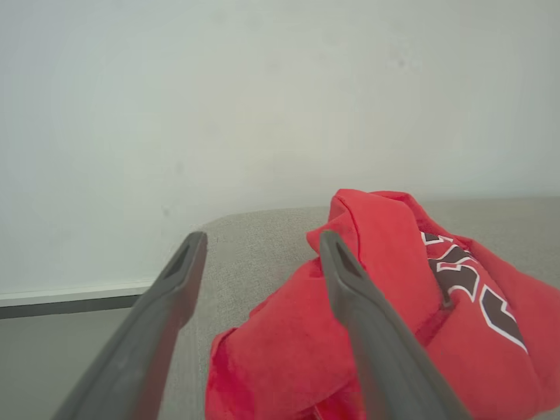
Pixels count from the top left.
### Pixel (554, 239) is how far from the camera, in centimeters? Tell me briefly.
The depth at pixel (554, 239) is 38.3 centimeters.

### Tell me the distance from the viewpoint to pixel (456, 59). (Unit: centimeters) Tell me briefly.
The camera is separated from pixel (456, 59) by 48.0 centimeters.

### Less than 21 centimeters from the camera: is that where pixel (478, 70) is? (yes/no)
no

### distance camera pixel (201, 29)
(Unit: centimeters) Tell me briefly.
Judging by eye, pixel (201, 29) is 39.5 centimeters from the camera.

